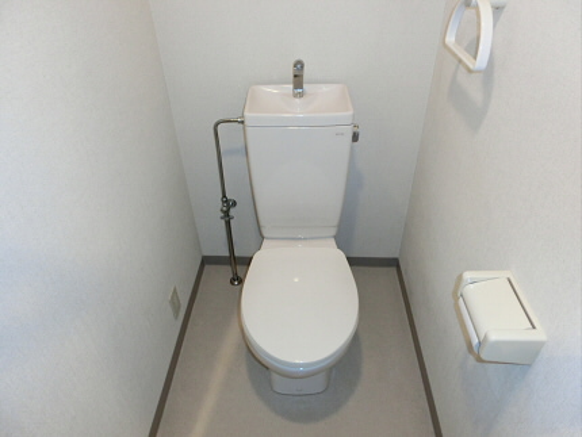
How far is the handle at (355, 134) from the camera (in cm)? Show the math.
Edges: (356, 124), (355, 142)
Actual size ~ 6.1 cm
Size in the image = sqrt((356 - 355)**2 + (142 - 124)**2) = 18 px
Focal length ~ 400 px
Depth = focal length * actual size / size in the image = 400 * 6.1 / 18 = 135.6 cm
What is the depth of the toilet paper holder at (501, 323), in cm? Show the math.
Edges: (501, 271), (501, 363)
Actual size ~ 18.4 cm
Size in the image = 363 - 271 = 92 px
Depth = focal length * actual size / size in the image = 400 * 18.4 / 92 = 80.0 cm
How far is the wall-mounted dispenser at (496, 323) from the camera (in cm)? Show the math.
Edges: (502, 270), (502, 363)
Actual size ~ 18.5 cm
Size in the image = 363 - 270 = 93 px
Depth = focal length * actual size / size in the image = 400 * 18.5 / 93 = 79.6 cm
